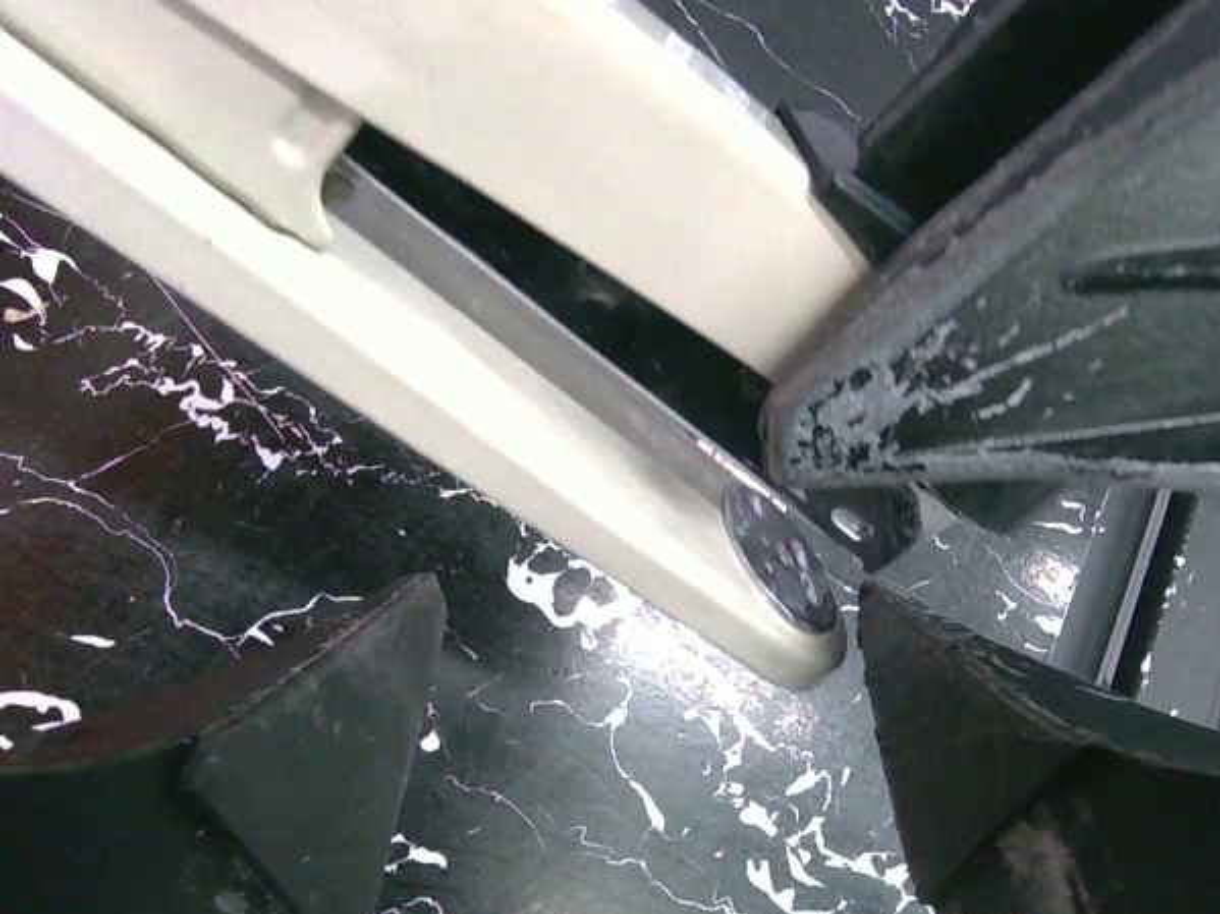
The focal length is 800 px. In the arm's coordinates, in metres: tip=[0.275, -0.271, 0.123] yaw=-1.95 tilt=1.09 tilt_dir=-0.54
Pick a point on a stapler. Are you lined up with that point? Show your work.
Stapler: pixel (530, 406)
Spot straight below the gripper: (644, 598)
Gap right in the image ≈ -0.030 m
Gap up in the image ≈ 0.019 m
Image right, in the arm's axes = (cos(yaw), sin(yaw)) = (cos(-1.95), sin(-1.95)) = (-0.370, -0.929)
Image up, in the arm's axes = (-sin(yaw), cos(yaw)) = (0.929, -0.370)
Move = gap right * image right + gap up * image up = -0.030 * (-0.370, -0.929) + 0.019 * (0.929, -0.370) = (0.029, 0.021) m
Goal = tip + move = (0.275, -0.271) + (0.029, 0.021) = (0.304, -0.250) m
Length of the move = sqrt(0.029^2 + 0.021^2) = 0.036 m
Lined up (within 0.02 m)? 0.036 >= 0.02, so no
